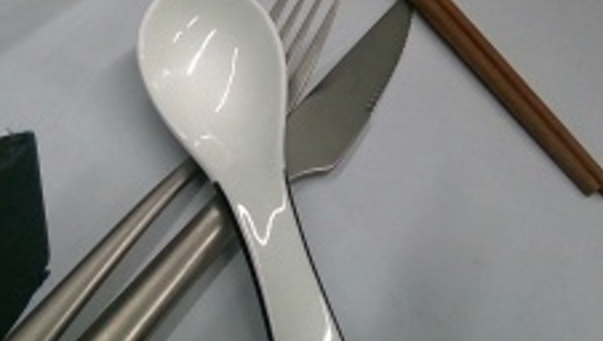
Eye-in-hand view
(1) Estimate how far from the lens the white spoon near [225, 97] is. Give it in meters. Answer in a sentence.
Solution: The distance between the lens and the white spoon near [225, 97] is 0.162 meters.
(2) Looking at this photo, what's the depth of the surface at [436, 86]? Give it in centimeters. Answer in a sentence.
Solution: In camera coordinates, the surface at [436, 86] has a depth of 19.5 centimeters.
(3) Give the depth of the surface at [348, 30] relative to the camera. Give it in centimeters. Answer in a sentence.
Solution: Relative to the camera, the surface at [348, 30] sits at a depth of 20.7 centimeters.
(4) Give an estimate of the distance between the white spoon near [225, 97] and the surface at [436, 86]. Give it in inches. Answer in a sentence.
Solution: A straight line from the white spoon near [225, 97] to the surface at [436, 86] would be 3.0 inches long.
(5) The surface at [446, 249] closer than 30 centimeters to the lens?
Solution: yes
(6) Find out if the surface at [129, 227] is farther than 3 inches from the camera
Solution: yes
